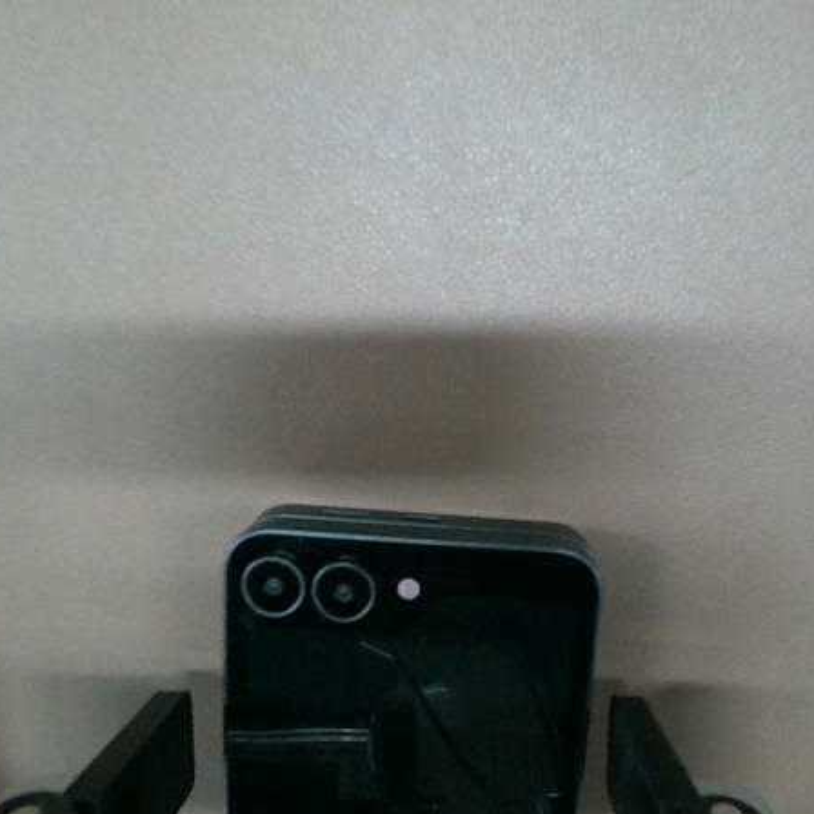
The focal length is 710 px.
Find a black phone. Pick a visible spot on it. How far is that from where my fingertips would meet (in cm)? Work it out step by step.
Where the fingertips would meet: at (402, 710), depth: about 16.4 cm
Black phone: at (415, 698), depth: about 13.6 cm
Forward = object depth - fingertip depth = 13.6 - 16.4 = -2.8 cm
Right of the fingertips: about 0.4 cm
Down from the fingertips: about -1.3 cm
Straight-line distance = sqrt(forward^2 + right^2 + down^2) = sqrt((-2.8)^2 + 0.4^2 + (-1.3)^2) = 3.1 cm
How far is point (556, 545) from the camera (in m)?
0.131
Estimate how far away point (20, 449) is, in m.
0.141
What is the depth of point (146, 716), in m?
0.136
